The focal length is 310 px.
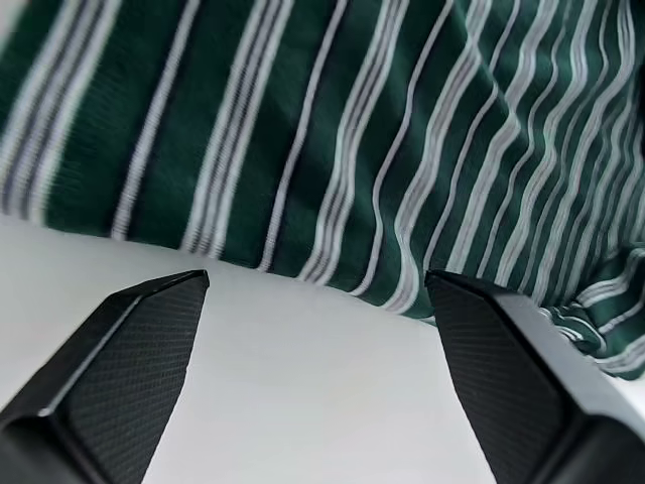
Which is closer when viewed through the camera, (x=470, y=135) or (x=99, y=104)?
(x=99, y=104)

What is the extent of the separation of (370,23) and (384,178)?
0.055m

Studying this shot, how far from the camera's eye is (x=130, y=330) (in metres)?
0.064

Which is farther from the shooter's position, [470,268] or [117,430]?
[470,268]

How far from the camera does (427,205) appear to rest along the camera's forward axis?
0.487 ft

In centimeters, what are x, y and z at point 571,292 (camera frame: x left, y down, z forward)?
(-18.5, 2.4, 22.6)

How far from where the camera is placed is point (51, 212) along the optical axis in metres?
0.081

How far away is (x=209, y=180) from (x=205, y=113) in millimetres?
20

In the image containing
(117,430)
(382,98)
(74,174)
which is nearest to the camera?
(117,430)

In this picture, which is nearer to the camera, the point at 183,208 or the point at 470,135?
the point at 183,208

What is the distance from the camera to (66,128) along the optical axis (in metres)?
0.079

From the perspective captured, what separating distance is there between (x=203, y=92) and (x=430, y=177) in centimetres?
10.2

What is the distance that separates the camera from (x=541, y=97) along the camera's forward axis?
0.587ft

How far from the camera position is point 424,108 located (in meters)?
0.135

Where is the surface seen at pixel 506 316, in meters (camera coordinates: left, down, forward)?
(-0.037, 0.011, 0.062)

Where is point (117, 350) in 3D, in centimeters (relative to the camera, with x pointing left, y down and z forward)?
(4.0, 1.8, 6.0)

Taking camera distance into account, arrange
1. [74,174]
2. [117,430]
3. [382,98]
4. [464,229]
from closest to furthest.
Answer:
[117,430] < [74,174] < [382,98] < [464,229]

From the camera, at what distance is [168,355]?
7.9cm

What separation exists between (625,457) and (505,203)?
0.165 meters

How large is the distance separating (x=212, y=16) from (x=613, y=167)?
287 millimetres

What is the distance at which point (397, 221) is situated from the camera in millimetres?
141

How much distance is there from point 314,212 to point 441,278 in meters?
0.051

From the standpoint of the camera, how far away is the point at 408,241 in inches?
5.78
